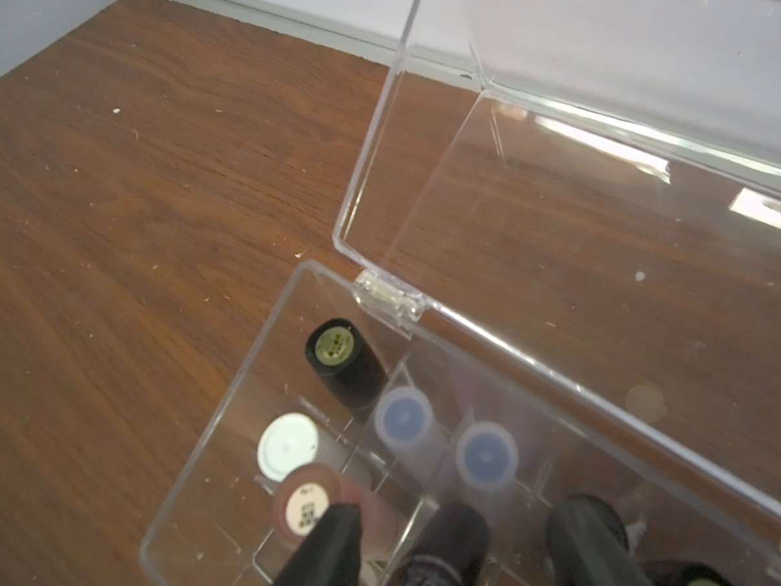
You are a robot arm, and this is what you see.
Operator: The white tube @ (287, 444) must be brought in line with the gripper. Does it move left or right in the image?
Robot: Right
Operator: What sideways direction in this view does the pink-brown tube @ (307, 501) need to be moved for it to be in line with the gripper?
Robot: Right
